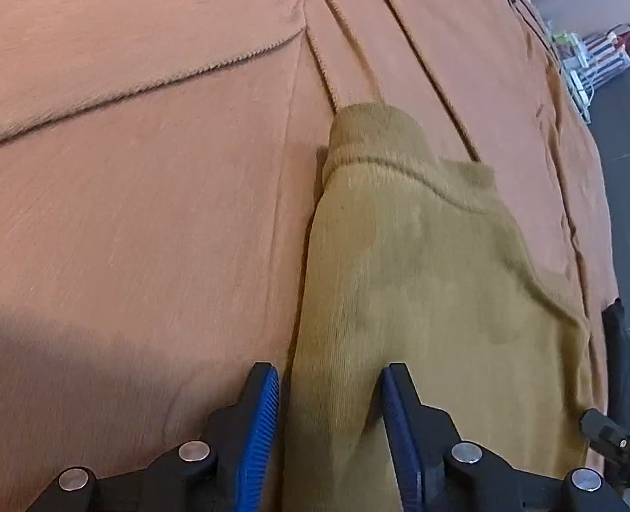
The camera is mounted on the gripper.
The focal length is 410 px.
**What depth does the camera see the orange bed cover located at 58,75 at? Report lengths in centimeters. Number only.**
8.3

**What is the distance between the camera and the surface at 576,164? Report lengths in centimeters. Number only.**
47.4

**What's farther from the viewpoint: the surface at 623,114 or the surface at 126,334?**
surface at 623,114

